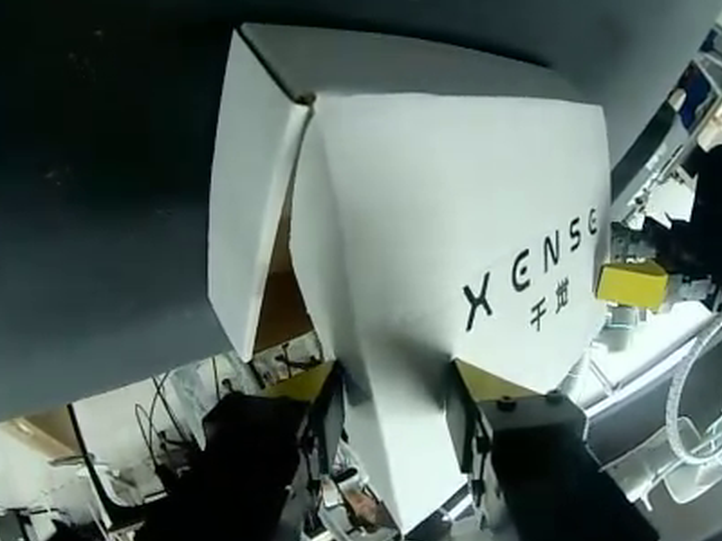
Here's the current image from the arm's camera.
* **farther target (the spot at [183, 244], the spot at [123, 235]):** the spot at [183, 244]
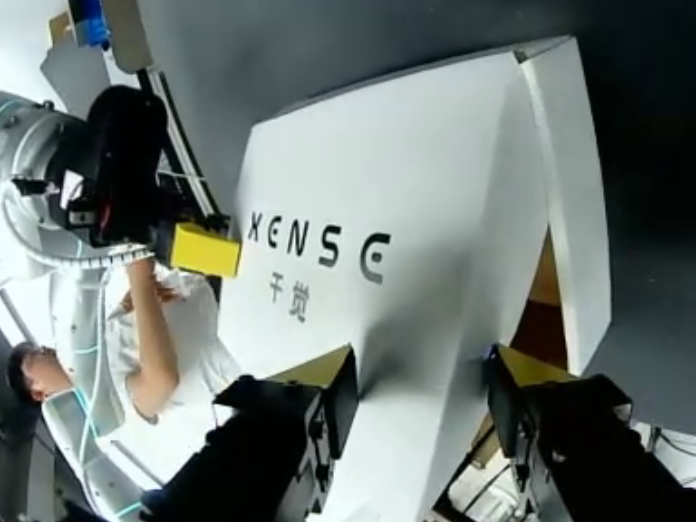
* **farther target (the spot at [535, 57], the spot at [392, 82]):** the spot at [392, 82]
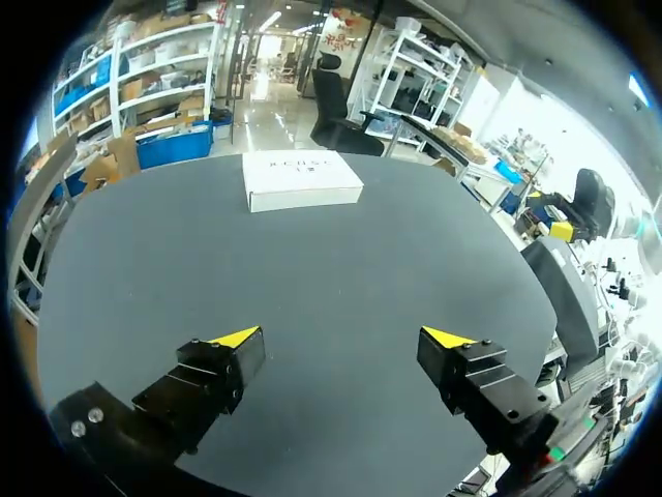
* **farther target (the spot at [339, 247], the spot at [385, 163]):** the spot at [385, 163]
